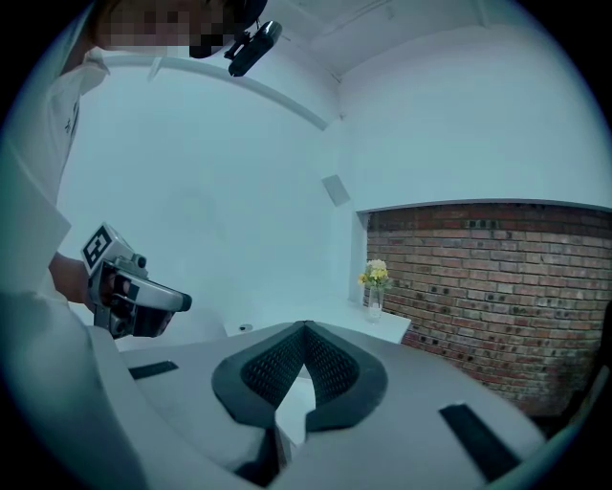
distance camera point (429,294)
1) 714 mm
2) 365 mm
1
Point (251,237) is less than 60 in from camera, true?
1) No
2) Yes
2
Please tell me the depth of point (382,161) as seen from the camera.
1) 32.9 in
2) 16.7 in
1
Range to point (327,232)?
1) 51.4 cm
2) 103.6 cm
2
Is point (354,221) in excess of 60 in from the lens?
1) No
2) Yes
1
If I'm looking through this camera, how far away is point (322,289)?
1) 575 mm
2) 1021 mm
2
